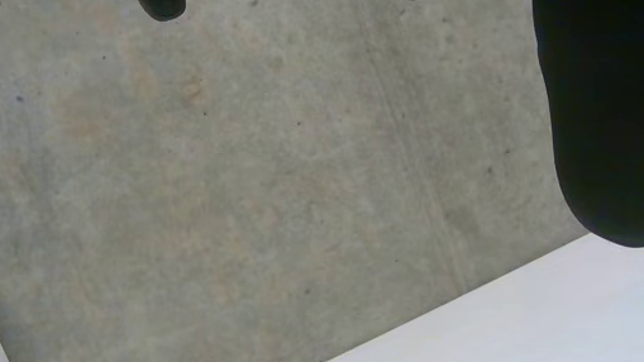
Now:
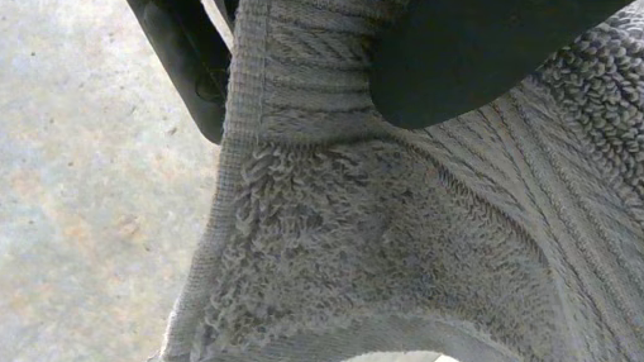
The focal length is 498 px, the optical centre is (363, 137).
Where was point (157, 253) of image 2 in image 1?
[213, 120]
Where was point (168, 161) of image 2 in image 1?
[243, 32]
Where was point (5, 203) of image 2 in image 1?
[84, 32]
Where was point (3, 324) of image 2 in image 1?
[63, 146]
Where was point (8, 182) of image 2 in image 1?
[89, 14]
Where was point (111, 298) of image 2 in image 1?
[163, 150]
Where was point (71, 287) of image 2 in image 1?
[128, 130]
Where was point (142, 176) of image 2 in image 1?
[215, 41]
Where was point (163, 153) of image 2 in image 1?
[240, 22]
